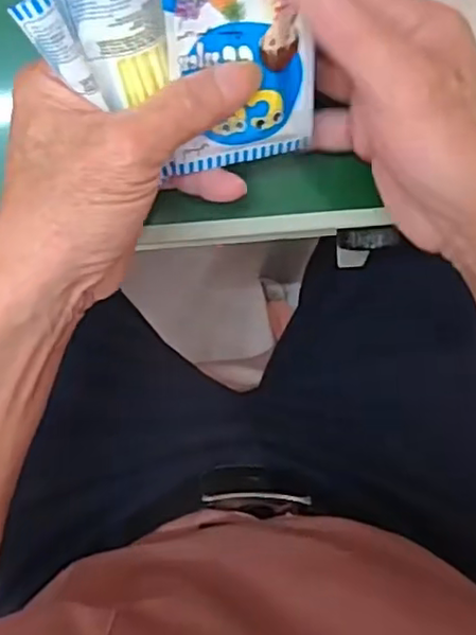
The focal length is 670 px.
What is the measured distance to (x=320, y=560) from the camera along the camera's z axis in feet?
1.12

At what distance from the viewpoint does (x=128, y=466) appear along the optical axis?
459mm

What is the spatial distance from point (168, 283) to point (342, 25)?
2.593 ft

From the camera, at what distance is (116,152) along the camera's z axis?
0.810 ft

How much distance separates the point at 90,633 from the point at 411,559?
6.62 inches

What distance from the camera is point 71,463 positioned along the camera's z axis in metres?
0.46

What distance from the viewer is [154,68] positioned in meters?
0.26

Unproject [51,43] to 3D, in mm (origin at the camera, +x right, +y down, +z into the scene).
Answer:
(-70, -103, 240)

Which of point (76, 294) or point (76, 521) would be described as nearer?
point (76, 294)

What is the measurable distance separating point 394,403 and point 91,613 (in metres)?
0.29

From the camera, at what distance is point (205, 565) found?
34.0 centimetres

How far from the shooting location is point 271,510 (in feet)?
1.40

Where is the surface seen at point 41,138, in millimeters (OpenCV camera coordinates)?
(-76, -69, 250)

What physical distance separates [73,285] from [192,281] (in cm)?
76.6

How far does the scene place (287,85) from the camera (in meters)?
0.28

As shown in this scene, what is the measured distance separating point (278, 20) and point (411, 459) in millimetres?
346

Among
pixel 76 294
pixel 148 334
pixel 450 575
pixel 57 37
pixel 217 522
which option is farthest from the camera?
pixel 148 334

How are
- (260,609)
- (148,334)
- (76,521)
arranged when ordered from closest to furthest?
(260,609)
(76,521)
(148,334)

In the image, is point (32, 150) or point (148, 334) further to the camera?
point (148, 334)

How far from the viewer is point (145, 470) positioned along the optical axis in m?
0.46

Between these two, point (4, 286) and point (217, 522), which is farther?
point (217, 522)

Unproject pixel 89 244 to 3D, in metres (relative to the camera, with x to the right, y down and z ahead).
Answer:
(-0.058, -0.029, 0.258)

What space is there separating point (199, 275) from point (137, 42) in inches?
30.94
